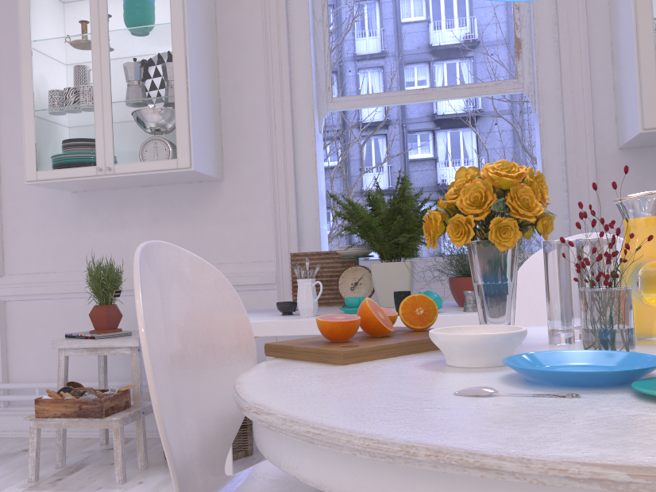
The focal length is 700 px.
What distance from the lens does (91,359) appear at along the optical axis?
3530 mm

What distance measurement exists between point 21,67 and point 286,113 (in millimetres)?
1229

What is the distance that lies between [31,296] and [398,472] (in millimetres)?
3335

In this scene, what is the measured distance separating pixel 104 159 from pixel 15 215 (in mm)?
852

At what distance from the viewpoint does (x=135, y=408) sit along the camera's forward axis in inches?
111

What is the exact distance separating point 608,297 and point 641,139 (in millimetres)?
2058

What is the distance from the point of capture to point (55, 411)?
8.85 feet

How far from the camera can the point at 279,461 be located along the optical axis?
2.71 feet

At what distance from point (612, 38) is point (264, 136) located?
160 centimetres

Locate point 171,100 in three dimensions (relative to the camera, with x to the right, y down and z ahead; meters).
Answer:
(-0.68, -0.63, 3.05)

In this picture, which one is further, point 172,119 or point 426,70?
point 426,70

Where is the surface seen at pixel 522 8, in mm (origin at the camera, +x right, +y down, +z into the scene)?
(899, -1102, 3298)

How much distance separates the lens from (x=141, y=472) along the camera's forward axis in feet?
9.19

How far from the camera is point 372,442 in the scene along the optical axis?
0.65m

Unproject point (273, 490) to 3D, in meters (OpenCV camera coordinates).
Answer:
(-0.09, 0.40, 1.15)

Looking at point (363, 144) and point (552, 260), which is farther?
point (363, 144)

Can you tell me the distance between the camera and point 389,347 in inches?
46.9

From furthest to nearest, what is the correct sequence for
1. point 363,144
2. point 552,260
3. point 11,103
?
point 363,144 > point 11,103 > point 552,260

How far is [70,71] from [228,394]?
2.41 metres

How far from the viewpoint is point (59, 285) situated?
3550 mm

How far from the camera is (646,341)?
1.21m

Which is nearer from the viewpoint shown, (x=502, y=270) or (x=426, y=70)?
(x=502, y=270)

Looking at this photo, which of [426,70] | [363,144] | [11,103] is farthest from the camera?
[363,144]
